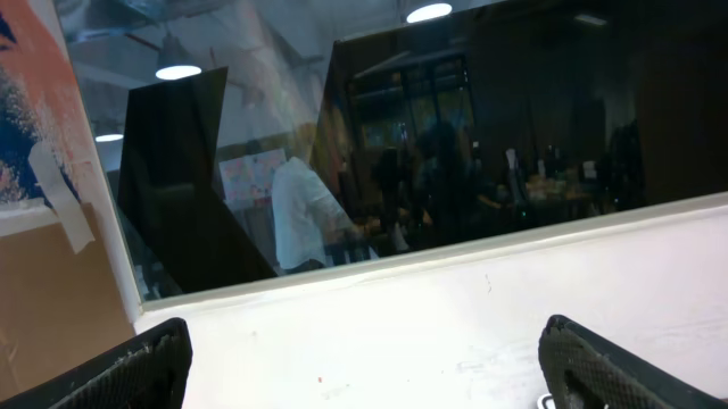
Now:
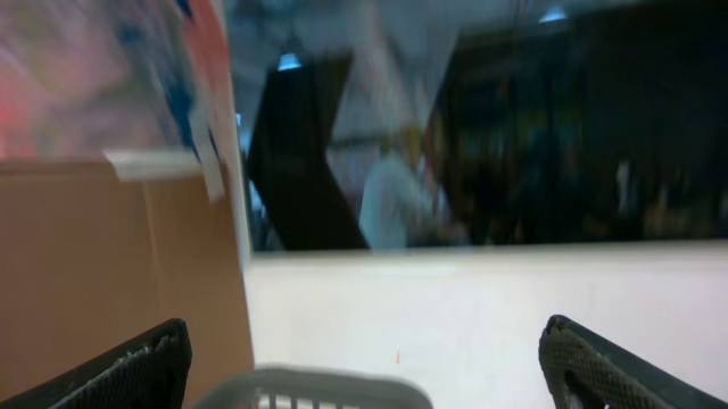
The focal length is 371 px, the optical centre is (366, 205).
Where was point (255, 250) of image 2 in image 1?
[145, 300]
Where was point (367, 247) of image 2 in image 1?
[274, 274]
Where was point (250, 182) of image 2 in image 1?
[128, 221]
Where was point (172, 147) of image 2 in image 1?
[7, 197]
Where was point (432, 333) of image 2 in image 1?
[349, 348]
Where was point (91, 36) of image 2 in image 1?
out of view
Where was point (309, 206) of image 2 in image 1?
[201, 238]
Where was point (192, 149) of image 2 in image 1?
[39, 194]
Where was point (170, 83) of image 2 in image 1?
out of view
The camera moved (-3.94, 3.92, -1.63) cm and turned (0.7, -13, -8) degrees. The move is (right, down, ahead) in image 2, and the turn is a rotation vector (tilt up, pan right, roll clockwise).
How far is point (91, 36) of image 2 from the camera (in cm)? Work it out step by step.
Match in image 1: out of view, so can't triangulate
Depth ≈ 54.3 cm
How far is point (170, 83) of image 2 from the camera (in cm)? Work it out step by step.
Match in image 1: out of view, so can't triangulate
Depth ≈ 67.1 cm
